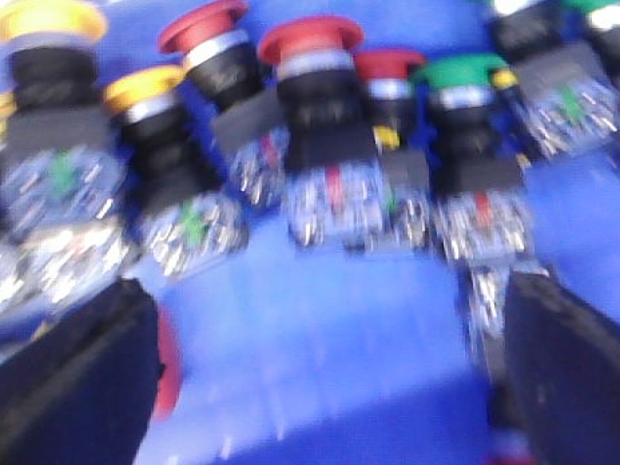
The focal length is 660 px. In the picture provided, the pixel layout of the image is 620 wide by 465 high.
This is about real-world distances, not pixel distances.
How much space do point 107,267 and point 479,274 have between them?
0.135 metres

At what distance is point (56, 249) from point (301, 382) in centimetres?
10.7

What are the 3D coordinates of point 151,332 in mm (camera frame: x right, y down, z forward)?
(-27, 17, 115)

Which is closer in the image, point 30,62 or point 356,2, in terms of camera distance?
point 30,62

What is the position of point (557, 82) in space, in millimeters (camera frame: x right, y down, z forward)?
(94, -57, 244)

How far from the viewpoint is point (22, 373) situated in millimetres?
84

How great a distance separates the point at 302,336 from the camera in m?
0.270

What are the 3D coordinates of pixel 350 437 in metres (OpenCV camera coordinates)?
(0.016, 0.081, 0.271)

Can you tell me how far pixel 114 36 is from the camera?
0.263 meters

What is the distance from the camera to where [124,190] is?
21.8 centimetres

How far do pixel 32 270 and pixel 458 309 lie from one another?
0.161m

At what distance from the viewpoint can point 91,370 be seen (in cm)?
9.1

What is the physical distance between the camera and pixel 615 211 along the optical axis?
0.275 metres

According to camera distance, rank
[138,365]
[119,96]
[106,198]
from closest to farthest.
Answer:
[138,365], [106,198], [119,96]

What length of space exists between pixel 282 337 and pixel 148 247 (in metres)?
0.066

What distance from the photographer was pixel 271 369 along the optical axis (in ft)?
0.886

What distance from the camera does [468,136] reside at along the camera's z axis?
0.799 feet

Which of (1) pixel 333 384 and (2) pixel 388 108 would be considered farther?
(1) pixel 333 384

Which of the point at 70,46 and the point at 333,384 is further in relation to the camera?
the point at 333,384

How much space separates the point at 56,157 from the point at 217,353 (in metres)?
0.102

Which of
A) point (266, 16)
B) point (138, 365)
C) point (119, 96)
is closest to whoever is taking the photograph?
point (138, 365)

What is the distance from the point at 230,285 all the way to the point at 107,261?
0.167ft

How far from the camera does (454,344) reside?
0.891 ft
